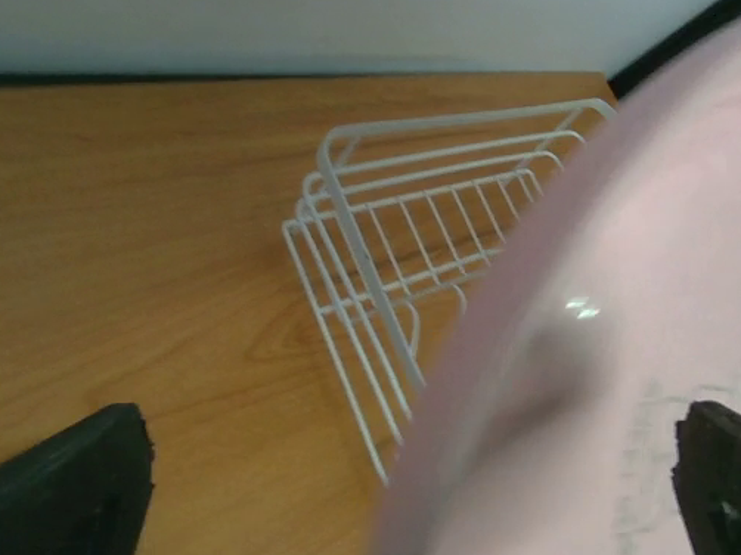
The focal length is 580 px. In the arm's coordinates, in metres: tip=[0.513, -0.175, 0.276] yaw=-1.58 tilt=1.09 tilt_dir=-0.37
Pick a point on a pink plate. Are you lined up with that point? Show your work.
Pink plate: at (701, 315)
Going straight down, the gripper lands at: (120, 528)
Error right in the image ≈ 0.061 m
Error up in the image ≈ 0.029 m
Image right, in the arm's axes = (cos(yaw), sin(yaw)) = (cos(-1.58), sin(-1.58)) = (-0.009, -1.000)
Image up, in the arm's axes = (-sin(yaw), cos(yaw)) = (1.000, -0.009)
Move = error right × image right + error up × image up = 0.061 × (-0.009, -1.000) + 0.029 × (1.000, -0.009) = (0.028, -0.061) m
Target = tip + move = (0.513, -0.175) + (0.028, -0.061) = (0.541, -0.236) m
Distance to move = √(0.028² + (-0.061)²) = 0.067 m
Lined up (within 0.02 m)? 0.067 ≥ 0.02, so no
